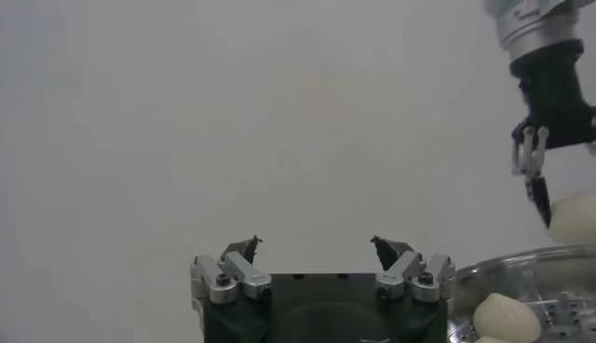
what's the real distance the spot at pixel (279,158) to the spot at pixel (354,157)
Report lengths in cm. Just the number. 14.3
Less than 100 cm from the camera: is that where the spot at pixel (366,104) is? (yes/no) yes
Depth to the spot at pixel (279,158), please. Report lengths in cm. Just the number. 58.0
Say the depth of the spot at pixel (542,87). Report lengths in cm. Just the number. 31.5
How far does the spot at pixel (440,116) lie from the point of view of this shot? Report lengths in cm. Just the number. 60.6
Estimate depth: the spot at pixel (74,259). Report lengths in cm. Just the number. 53.5
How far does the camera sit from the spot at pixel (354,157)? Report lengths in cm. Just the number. 59.1
